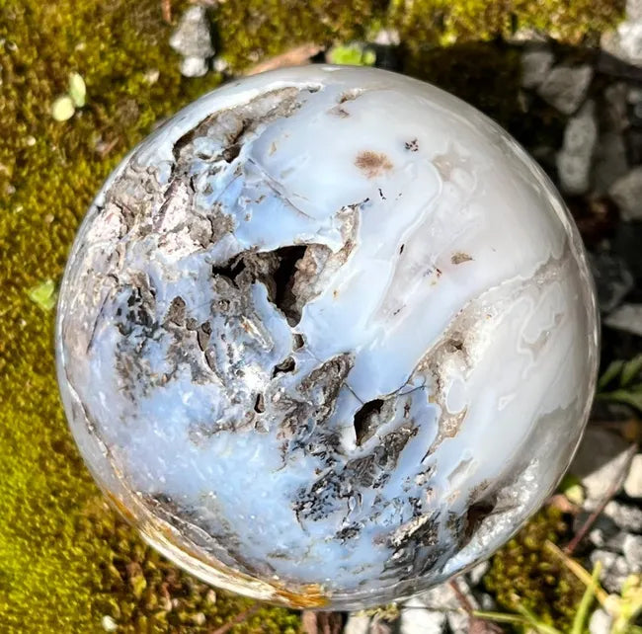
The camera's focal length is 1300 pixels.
Edge to edge, how wide is the dendritic agate sphere near (326, 335) in centimeters?
~6.8 centimetres

Along whichever side is longest, how long is the grey rock near (578, 151) in centimeters?
~1.6 centimetres

Depth-wise, the dendritic agate sphere near (326, 335) or the grey rock near (578, 151): which comes first?
the dendritic agate sphere

